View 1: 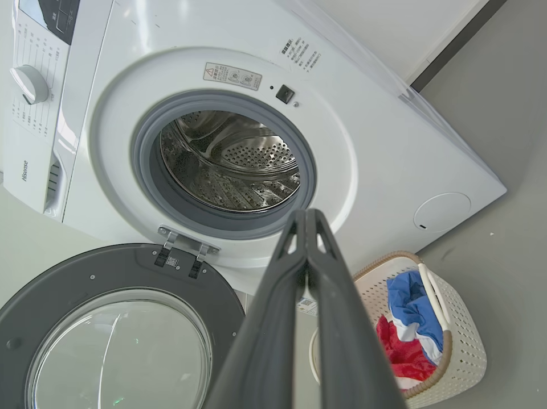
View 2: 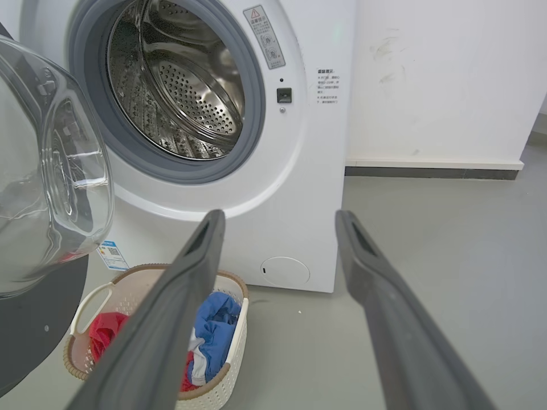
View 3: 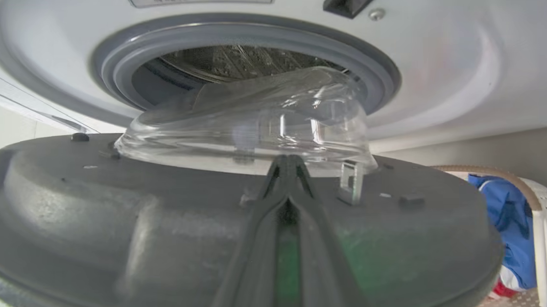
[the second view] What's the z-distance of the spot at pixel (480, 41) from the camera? The camera sees the spot at pixel (480, 41) at a depth of 80.5 centimeters.
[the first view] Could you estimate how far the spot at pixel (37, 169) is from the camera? From the lens, the spot at pixel (37, 169) is about 55.8 centimeters away.
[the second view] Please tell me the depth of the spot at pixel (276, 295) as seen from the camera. The depth of the spot at pixel (276, 295) is 71.0 centimeters.
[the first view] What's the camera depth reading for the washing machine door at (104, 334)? Along the camera's viewing axis, the washing machine door at (104, 334) is 54.4 centimeters out.
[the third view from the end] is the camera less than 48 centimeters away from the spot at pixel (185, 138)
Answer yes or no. No
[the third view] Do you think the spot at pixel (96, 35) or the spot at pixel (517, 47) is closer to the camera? Checking the spot at pixel (96, 35) against the spot at pixel (517, 47), the one with less depth is the spot at pixel (517, 47).
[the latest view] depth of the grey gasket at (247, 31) The estimated depth of the grey gasket at (247, 31) from the camera is 16.7 centimeters.
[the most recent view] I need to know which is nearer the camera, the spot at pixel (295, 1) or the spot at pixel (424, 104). Between the spot at pixel (295, 1) and the spot at pixel (424, 104), the lens is nearest to the spot at pixel (295, 1).
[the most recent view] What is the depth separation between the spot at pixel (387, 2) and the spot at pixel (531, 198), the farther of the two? The additional distance from the camera to the spot at pixel (531, 198), beyond the spot at pixel (387, 2), is 15.9 centimeters.
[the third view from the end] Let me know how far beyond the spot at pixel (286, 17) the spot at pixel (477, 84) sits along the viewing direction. Compared with the spot at pixel (286, 17), the spot at pixel (477, 84) is farther from the lens by 37.6 centimeters.
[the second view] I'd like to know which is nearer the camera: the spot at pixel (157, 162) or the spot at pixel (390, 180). Of the spot at pixel (157, 162) and the spot at pixel (390, 180), the lower depth value goes to the spot at pixel (157, 162).
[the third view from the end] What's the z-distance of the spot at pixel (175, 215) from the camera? The z-distance from the camera to the spot at pixel (175, 215) is 62.9 centimeters.
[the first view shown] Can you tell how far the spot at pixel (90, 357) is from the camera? From where the picture was taken, the spot at pixel (90, 357) is about 52.5 centimeters away.
